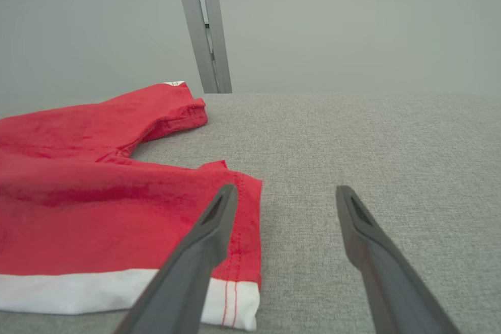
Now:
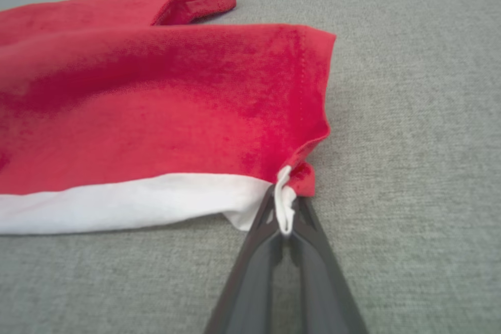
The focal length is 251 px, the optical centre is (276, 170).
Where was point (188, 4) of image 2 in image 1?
[170, 122]
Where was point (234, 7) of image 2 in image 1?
[206, 123]
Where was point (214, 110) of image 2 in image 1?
[179, 226]
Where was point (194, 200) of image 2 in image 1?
hidden
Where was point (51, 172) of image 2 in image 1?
[47, 263]
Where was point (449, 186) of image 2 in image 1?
[325, 290]
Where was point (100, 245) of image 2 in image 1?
[81, 325]
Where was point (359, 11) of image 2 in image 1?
[294, 142]
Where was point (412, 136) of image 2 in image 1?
[309, 251]
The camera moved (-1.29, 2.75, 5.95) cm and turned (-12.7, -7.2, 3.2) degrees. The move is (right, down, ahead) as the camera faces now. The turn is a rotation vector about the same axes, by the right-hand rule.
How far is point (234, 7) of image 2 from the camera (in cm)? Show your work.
In image 1: (206, 123)
Lens distortion: small
Without the rotation = (206, 123) rotated by (12.7, 7.2, -3.2) degrees = (231, 68)
Shift in y = 68 − 7 = 61 px
Pixels from centre = 68 − 170 = -102 px
Depth = (focal length × move down − pixels from centre × move ahead) ÷ shift = (251 × 2.75 − (-102) × 5.95) ÷ 61 = (690.25 − (-606.9)) ÷ 61 = 1297.15 ÷ 61 = 21.3 cm
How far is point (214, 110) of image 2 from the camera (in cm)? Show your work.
In image 1: (179, 226)
Lens distortion: small
Without the rotation = (179, 226) rotated by (12.7, 7.2, -3.2) degrees = (217, 173)
Shift in y = 173 − 110 = 63 px
Pixels from centre = 173 − 170 = 3 px
Depth = (focal length × move down − pixels from centre × move ahead) ÷ shift = (251 × 2.75 − 3 × 5.95) ÷ 63 = (690.25 − 17.85) ÷ 63 = 672.4 ÷ 63 = 10.7 cm
